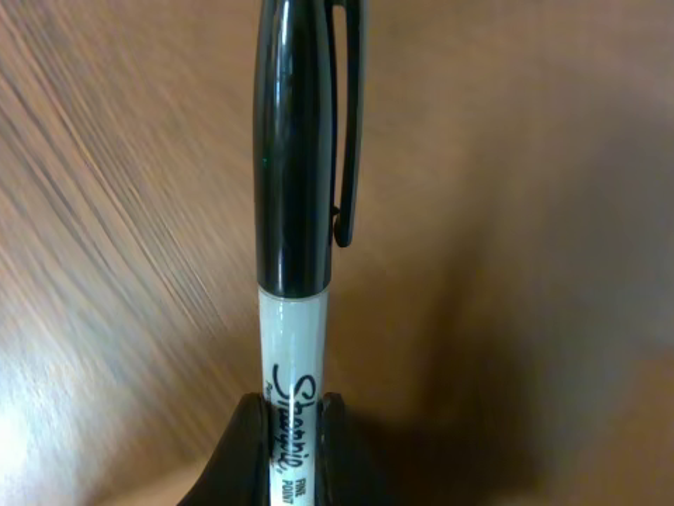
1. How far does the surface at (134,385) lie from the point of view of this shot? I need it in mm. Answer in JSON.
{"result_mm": 181}
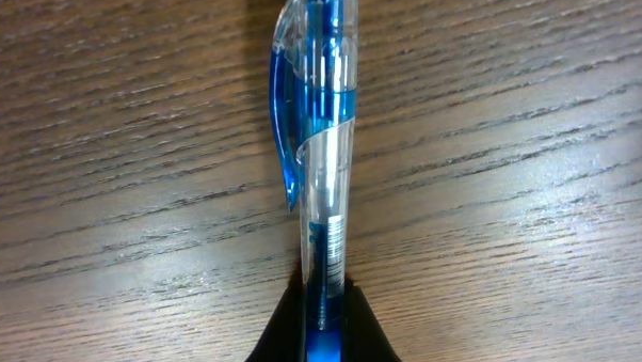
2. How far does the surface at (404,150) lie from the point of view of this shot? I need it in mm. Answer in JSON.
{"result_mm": 78}
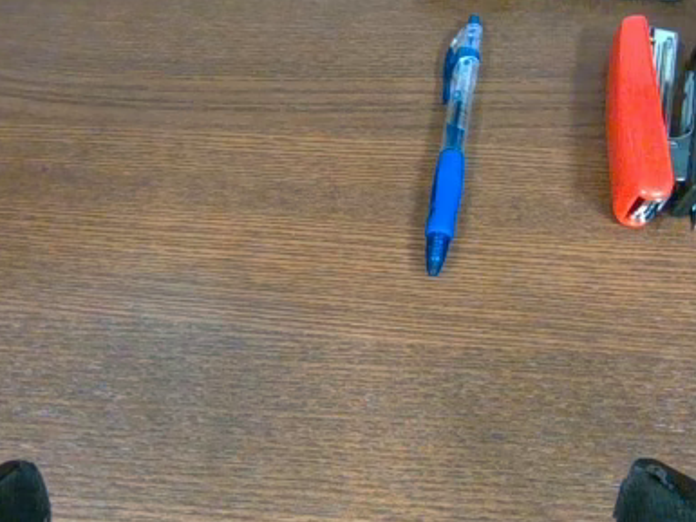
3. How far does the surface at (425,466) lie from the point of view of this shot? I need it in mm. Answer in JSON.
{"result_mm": 194}
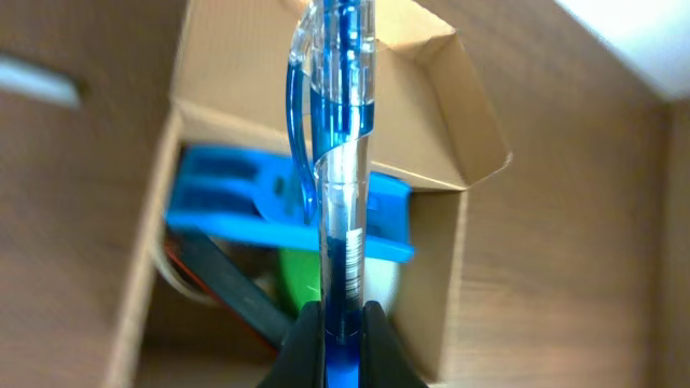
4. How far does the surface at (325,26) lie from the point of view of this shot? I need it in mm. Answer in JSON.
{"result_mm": 58}
